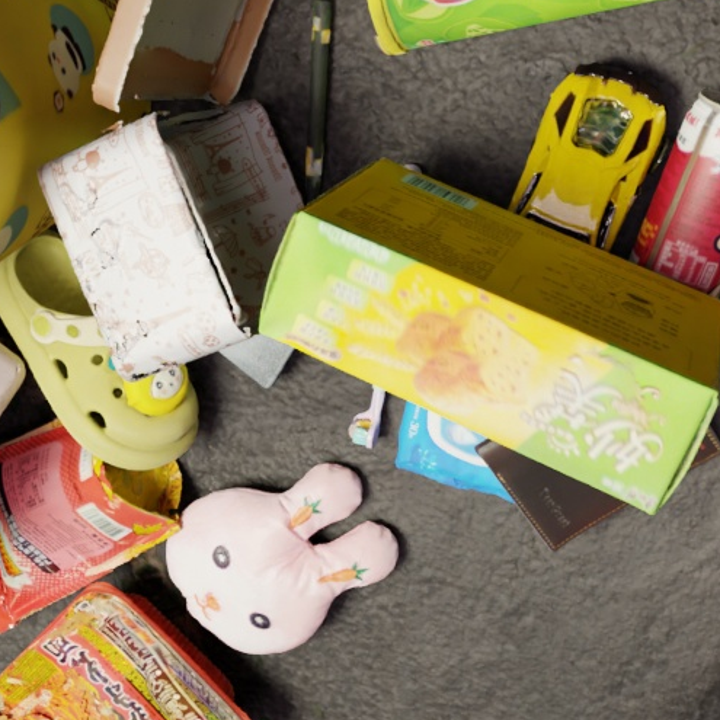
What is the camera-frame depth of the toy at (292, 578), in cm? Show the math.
Edges: (181, 594), (363, 484)
Actual size across the line of sight ≈ 14.6 cm
Size in the image = √((363 - 181)² + (594 - 484)²) = 213 px
Focal length ≈ 1330 px
Distance = focal length × actual size / size in the image = 1330 × 14.6 / 213 = 91.2 cm
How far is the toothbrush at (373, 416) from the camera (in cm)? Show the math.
Edges: (419, 164), (360, 447)
Actual size across the line of sight ≈ 18.3 cm
Size in the image = √((419 - 360)² + (447 - 164)²) = 289 px
Distance = focal length × actual size / size in the image = 1330 × 18.3 / 289 = 84.2 cm
